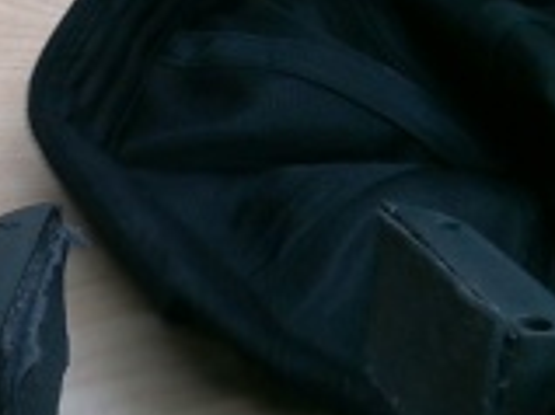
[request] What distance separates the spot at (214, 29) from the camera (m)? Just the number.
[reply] 0.226
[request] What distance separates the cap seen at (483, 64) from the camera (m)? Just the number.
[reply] 0.226
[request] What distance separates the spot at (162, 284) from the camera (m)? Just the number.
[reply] 0.161
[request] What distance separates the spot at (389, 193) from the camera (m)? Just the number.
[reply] 0.207
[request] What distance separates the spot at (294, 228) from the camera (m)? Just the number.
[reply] 0.197
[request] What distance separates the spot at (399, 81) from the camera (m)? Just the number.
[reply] 0.231
